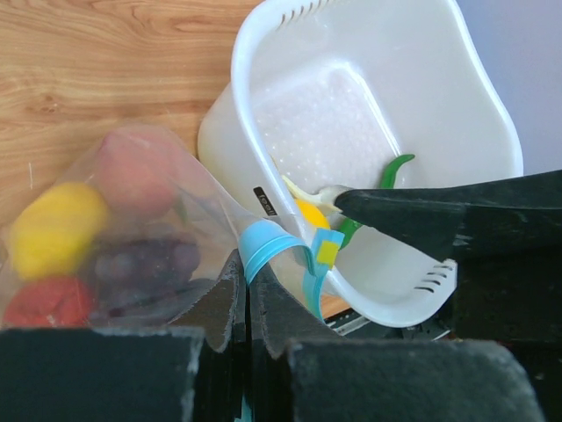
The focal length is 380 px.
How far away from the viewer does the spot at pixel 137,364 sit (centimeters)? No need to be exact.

approximately 3 cm

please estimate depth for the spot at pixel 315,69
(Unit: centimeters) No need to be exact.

approximately 50 cm

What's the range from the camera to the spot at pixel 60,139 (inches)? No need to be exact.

approximately 13 in

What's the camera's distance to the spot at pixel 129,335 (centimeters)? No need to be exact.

approximately 3 cm

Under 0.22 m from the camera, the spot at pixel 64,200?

no

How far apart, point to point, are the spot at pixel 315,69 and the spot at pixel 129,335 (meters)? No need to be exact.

approximately 0.51 m

